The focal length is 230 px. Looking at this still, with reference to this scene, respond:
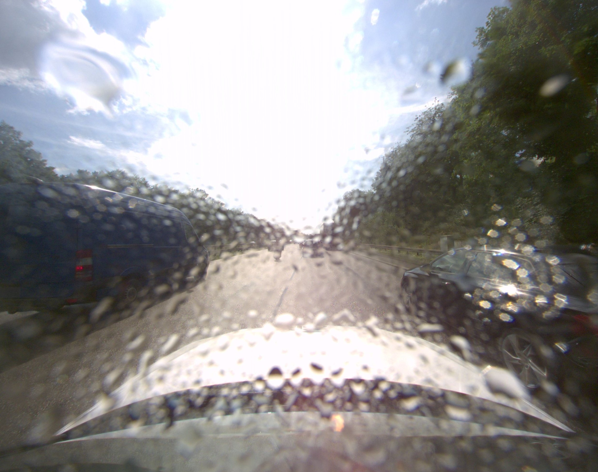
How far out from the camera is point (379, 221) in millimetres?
39321

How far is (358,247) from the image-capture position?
39307 millimetres

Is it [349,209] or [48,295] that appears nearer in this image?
[48,295]

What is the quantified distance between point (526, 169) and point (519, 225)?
1014cm

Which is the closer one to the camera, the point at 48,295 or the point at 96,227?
the point at 48,295

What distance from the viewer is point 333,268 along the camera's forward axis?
1193 cm

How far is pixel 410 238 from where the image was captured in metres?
28.1

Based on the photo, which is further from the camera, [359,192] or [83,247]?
[359,192]

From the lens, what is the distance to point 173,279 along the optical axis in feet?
23.0

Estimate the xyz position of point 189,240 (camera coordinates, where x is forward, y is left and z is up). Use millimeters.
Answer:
(7941, 3684, -157)

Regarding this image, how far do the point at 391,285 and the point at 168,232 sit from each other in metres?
7.00

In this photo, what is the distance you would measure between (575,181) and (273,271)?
14324mm

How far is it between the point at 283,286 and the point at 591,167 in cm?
1469

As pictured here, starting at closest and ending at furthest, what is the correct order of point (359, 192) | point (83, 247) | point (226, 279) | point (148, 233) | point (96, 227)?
point (83, 247) < point (96, 227) < point (148, 233) < point (226, 279) < point (359, 192)

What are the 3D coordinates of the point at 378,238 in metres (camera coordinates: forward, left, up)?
(36.24, -12.62, -0.38)

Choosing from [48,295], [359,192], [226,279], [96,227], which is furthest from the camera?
[359,192]

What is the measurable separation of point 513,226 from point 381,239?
72.5 feet

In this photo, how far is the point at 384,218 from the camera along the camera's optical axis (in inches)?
1554

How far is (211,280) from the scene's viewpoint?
899 cm

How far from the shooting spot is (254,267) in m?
13.2

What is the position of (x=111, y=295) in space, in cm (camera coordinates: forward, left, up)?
(482, 380, -119)

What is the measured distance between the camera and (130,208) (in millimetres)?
5520

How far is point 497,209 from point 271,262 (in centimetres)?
1627
